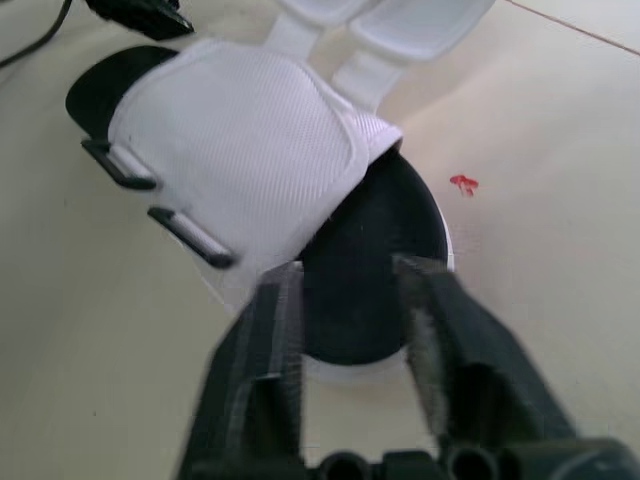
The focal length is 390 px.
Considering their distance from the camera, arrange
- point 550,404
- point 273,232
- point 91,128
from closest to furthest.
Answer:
point 550,404 → point 273,232 → point 91,128

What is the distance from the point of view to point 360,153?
5.32 inches

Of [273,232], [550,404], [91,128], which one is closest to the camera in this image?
[550,404]

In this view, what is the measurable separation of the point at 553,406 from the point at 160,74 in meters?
0.192

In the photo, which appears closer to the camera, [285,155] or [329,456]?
[329,456]

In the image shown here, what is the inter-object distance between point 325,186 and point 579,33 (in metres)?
0.191

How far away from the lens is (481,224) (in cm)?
16.1

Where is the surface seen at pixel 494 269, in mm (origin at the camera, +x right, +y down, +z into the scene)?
(67, 10, 150)

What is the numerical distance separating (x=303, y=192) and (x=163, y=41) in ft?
0.580

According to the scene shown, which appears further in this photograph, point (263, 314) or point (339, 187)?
point (339, 187)

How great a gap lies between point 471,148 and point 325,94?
3.07 inches

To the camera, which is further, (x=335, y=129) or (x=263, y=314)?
(x=335, y=129)

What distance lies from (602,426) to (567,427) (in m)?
0.089

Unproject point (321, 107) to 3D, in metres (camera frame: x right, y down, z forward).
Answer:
(0.000, -0.050, 0.145)

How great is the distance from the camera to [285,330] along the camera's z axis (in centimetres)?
7.0

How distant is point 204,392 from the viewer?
6.4cm

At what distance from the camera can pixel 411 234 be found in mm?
134

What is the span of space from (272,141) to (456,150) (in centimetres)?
9.2

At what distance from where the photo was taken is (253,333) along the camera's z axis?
70mm

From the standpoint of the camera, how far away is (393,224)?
0.138m

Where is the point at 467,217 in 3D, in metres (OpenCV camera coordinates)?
(0.061, -0.011, 0.163)

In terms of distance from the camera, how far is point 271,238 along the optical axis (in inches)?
4.88

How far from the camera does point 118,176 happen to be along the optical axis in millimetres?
153
